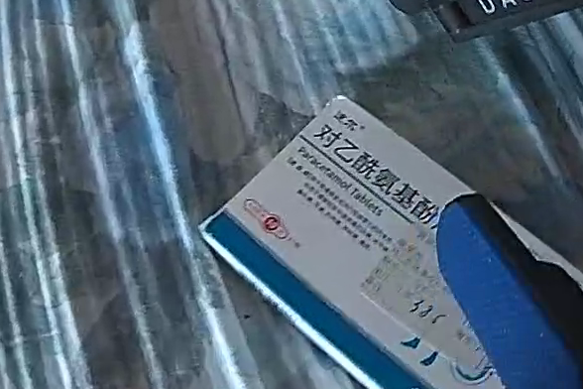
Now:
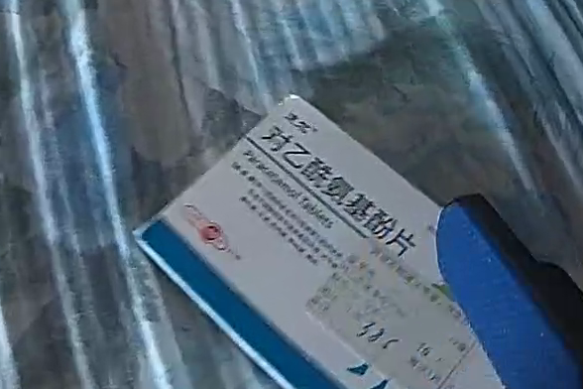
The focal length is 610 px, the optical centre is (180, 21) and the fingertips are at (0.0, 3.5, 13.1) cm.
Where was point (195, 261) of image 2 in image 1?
[258, 250]
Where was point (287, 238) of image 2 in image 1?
[342, 225]
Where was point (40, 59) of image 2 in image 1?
[95, 68]
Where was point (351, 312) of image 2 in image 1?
[402, 291]
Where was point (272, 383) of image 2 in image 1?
[331, 362]
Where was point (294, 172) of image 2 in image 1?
[345, 165]
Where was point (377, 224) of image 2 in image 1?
[422, 211]
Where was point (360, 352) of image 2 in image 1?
[411, 327]
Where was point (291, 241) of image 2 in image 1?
[346, 228]
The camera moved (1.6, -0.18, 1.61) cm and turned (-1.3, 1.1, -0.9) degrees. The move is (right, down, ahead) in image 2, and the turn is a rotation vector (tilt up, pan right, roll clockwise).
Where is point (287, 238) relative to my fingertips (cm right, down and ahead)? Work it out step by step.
Same point in image 1: (342, 225)
Lens distortion: too large to triangulate
Depth by eye: about 17.2 cm
Right of the camera: about 3.2 cm
Down from the camera: about 6.5 cm
Offset = (right, down, depth) - fingertips = (3.2, 6.5, 17.2) - (0.0, 3.5, 13.1) = (3.2, 3.0, 4.1) cm
If I closed now, would that point be between the fingertips? no
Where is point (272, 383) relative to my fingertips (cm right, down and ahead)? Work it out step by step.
Same point in image 1: (331, 362)
Lens distortion: too large to triangulate
Depth by eye: about 15.9 cm
Right of the camera: about 2.8 cm
Down from the camera: about 10.9 cm
Offset = (right, down, depth) - fingertips = (2.8, 10.9, 15.9) - (0.0, 3.5, 13.1) = (2.8, 7.4, 2.8) cm
If I closed now, would that point be between the fingertips? no
